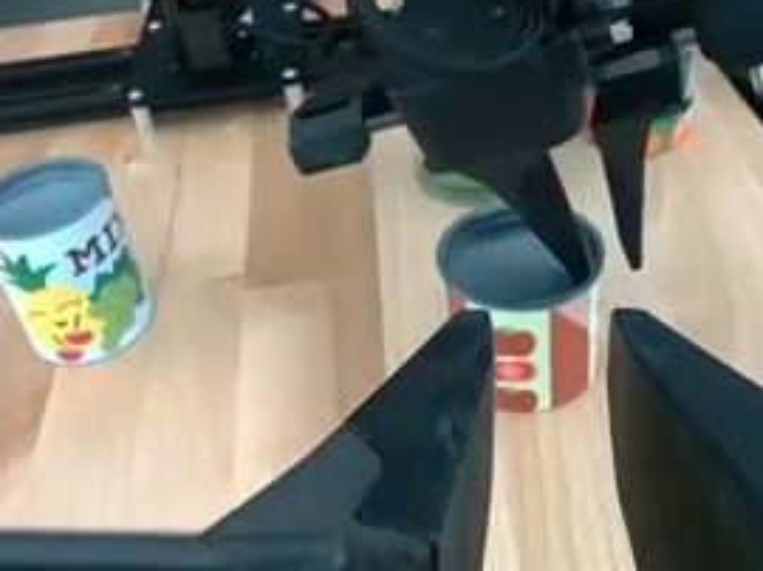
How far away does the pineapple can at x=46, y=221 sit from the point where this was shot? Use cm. 42.4 cm.
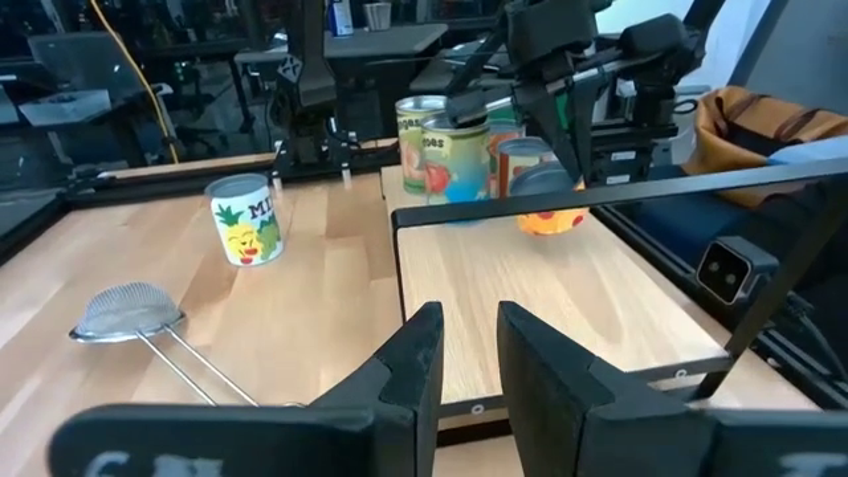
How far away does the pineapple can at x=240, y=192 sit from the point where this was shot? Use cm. 44.6 cm.
